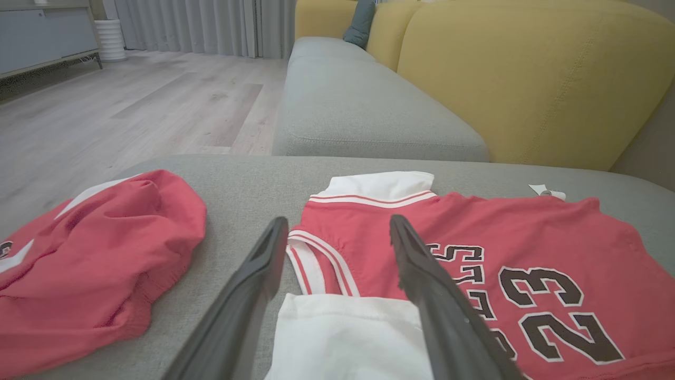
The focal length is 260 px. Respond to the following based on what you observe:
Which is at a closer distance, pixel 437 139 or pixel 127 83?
pixel 437 139

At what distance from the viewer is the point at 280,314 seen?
0.188 m

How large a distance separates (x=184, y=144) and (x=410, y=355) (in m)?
1.346

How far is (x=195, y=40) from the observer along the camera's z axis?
10.169 ft

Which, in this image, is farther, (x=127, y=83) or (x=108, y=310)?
(x=127, y=83)

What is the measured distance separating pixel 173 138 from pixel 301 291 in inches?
52.97

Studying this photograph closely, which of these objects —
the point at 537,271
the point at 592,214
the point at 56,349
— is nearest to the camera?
the point at 56,349

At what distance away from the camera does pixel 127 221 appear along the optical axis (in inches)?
8.14

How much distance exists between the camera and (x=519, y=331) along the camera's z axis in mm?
206

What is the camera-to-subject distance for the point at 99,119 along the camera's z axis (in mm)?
1345

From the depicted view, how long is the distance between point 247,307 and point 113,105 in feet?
6.881

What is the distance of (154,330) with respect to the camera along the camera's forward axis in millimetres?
188

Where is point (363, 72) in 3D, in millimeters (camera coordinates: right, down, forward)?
(109, -558, 1104)

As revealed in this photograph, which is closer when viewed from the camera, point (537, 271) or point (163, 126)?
point (537, 271)

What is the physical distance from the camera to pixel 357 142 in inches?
23.81

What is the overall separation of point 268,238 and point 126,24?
169.32 inches

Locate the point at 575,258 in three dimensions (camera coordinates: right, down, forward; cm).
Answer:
(25.7, 6.2, 27.0)

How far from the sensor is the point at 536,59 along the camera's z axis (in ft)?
1.915

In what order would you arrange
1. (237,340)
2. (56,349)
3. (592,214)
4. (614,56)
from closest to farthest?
1. (237,340)
2. (56,349)
3. (592,214)
4. (614,56)

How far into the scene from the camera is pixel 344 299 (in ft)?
0.644

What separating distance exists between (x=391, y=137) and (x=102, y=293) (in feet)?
1.905

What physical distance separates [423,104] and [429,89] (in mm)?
358

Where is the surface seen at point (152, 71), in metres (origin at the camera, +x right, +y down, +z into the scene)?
(-1.683, -1.181, 2.270)
